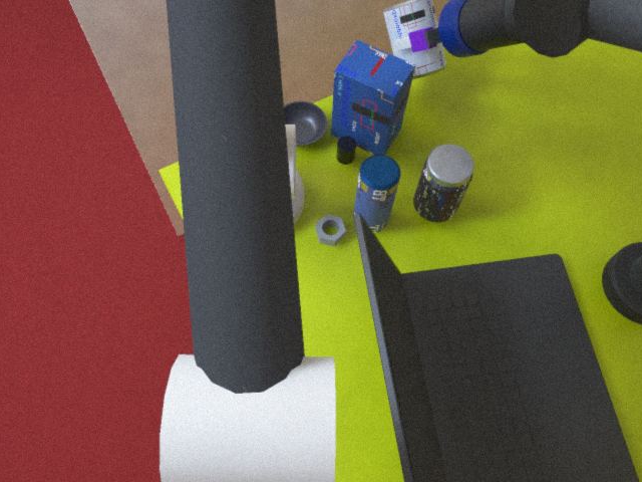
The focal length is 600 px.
<question>Depth to the cylinder seen at <346, 150>, please. Give it in cm. Just the number.</question>
<answer>89.7</answer>
<question>Determine whether the can seen at <377, 190> or the bowl seen at <306, 122> is closer to the camera.</question>
<answer>can</answer>
<question>Report the depth value at point <554, 18>. Give it in cm. Just the number.</question>
<answer>64.4</answer>
<question>Estimate the true distance between the bowl seen at <306, 122> and the can seen at <377, 190>. Give it in cm. Just the number.</question>
<answer>25.1</answer>
